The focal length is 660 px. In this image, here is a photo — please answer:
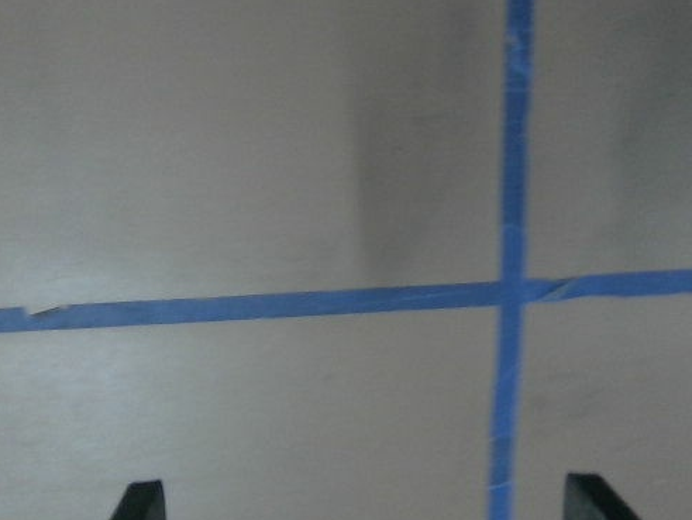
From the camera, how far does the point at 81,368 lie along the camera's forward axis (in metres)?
0.271

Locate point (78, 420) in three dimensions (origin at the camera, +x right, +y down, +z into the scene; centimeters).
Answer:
(-11.5, 6.9, 27.7)

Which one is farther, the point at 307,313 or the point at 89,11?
the point at 307,313

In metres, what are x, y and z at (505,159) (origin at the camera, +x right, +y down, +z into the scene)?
(0.063, -0.040, 0.264)

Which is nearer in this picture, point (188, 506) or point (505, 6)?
point (505, 6)

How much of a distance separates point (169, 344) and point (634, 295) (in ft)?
0.644

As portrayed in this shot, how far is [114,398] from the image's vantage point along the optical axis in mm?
276

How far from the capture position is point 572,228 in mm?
273

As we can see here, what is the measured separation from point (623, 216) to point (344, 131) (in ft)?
0.392

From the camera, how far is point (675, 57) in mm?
260

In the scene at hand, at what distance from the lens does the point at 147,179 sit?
255mm

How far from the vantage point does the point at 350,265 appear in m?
0.270

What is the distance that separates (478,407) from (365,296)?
7.1cm

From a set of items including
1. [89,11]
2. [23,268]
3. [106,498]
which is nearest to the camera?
[89,11]

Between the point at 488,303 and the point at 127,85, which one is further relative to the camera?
the point at 488,303

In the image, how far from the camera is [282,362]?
0.911 feet

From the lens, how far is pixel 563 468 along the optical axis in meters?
0.299

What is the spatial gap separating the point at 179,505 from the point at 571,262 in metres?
0.200

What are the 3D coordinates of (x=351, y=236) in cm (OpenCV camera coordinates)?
(0.2, -1.0, 26.7)

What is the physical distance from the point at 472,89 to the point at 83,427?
0.214 metres

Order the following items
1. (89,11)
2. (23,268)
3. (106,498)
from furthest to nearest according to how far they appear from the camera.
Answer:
(106,498) > (23,268) > (89,11)

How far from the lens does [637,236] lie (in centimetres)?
27.6

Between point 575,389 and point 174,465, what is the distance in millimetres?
178
